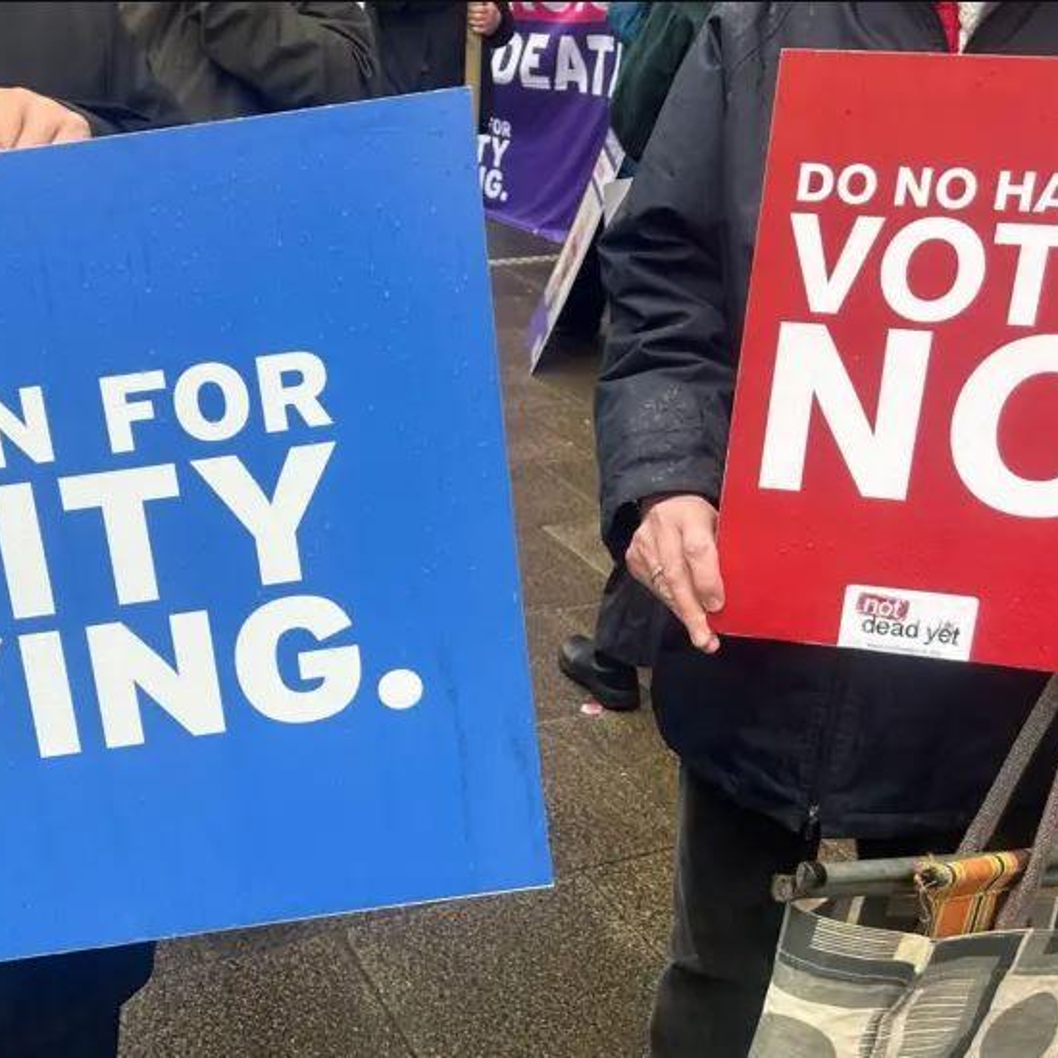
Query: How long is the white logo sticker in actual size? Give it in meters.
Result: 0.12
